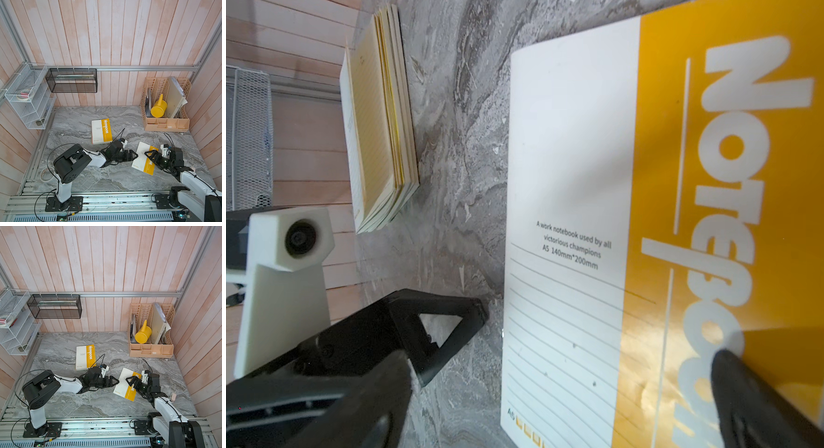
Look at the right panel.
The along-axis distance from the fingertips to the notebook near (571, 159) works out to 0.079 meters.
